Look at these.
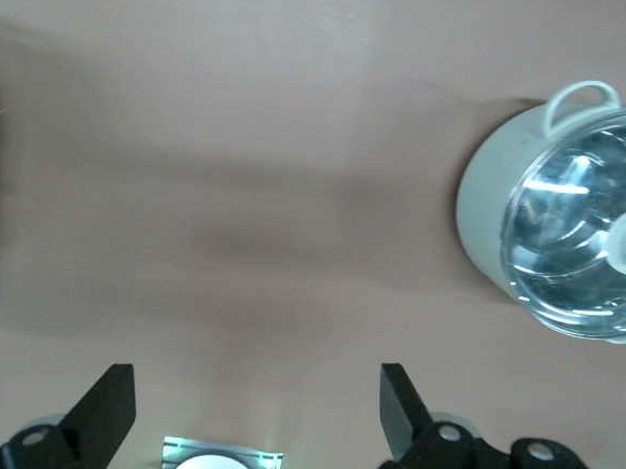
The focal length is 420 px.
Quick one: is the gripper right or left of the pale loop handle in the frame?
Left.
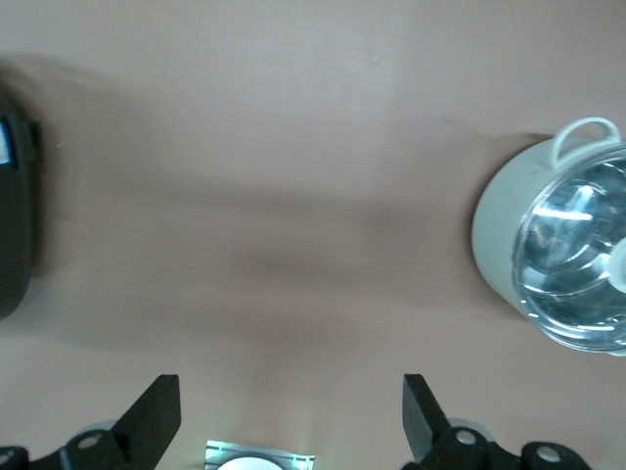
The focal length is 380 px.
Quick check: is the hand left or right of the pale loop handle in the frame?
Left.
